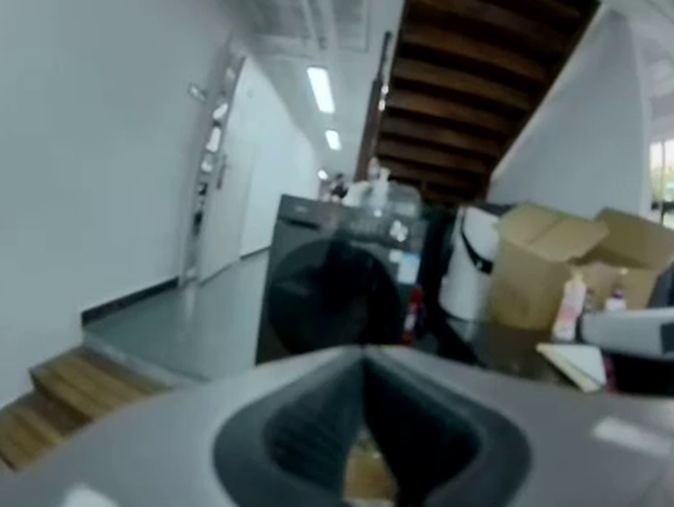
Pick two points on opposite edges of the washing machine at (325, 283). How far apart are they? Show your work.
Real span ≈ 57.1 cm
Opposite edges: (266, 277), (412, 294)
Apparent span = √((412 - 266)² + (294 - 277)²) = 147 px
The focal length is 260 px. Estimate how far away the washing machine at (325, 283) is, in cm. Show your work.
Depth = focal length × real span / apparent span = 260 × 57.1 / 147 = 101.0 cm
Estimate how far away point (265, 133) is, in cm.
302.5
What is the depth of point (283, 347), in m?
0.991
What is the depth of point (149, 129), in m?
1.305
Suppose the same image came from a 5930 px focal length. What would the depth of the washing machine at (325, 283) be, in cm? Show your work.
Depth = focal length × real span / apparent span = 5930 × 57.1 / 147 = 2303.4 cm
